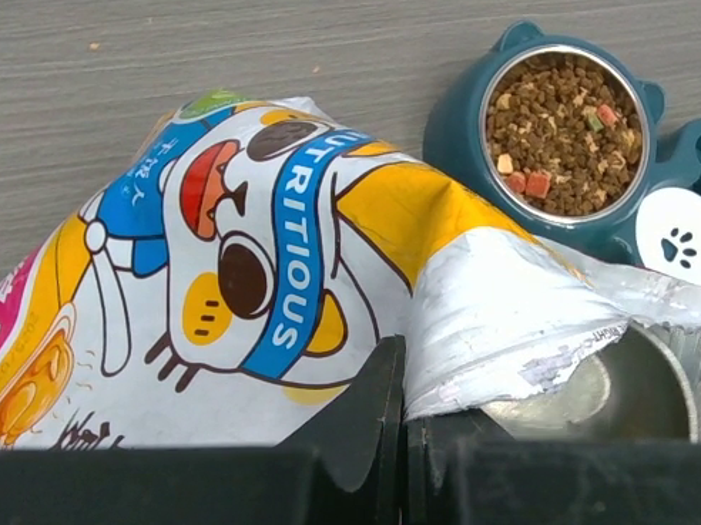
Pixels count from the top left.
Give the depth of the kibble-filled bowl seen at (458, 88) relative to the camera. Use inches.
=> 16in
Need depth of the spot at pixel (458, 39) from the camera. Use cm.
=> 47cm
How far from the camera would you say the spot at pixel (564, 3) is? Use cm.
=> 50cm
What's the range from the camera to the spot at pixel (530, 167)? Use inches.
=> 15in
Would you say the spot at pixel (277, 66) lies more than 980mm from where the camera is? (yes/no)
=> No
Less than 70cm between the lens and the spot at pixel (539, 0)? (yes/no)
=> Yes
